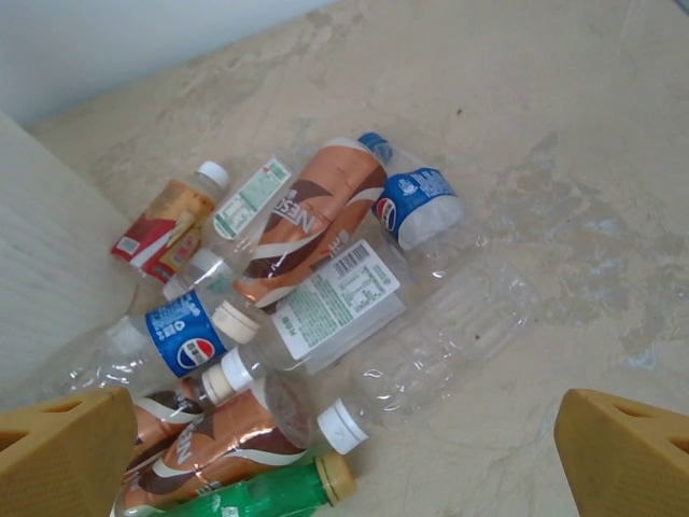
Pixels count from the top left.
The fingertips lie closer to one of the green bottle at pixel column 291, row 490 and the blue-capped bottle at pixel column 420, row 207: the green bottle.
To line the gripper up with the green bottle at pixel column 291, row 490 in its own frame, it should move 3.3 centimeters to the left and 17.2 centimeters down.
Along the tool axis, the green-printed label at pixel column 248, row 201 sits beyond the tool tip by 26.2 centimeters.
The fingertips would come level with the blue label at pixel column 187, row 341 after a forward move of 18.0 centimeters.
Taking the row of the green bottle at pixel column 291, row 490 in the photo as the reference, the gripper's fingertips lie above it.
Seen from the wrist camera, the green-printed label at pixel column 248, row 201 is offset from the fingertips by 8.1 centimeters to the left.
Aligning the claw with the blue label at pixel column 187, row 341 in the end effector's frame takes 11.7 centimeters to the left and 12.4 centimeters down.
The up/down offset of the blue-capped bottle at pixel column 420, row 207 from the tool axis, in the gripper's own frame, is 3.8 centimeters down.
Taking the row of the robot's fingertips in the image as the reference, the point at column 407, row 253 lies above it.
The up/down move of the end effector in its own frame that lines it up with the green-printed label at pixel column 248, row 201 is 4.5 centimeters down.
